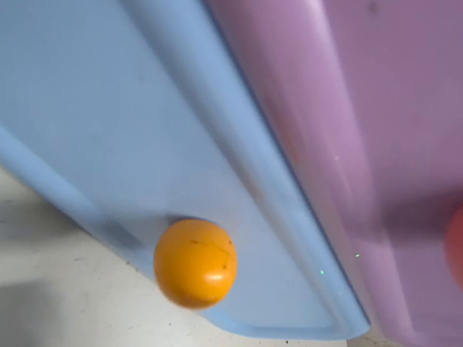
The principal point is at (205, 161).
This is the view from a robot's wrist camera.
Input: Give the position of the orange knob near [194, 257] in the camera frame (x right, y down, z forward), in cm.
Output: [-0.2, 2.4, 9.6]
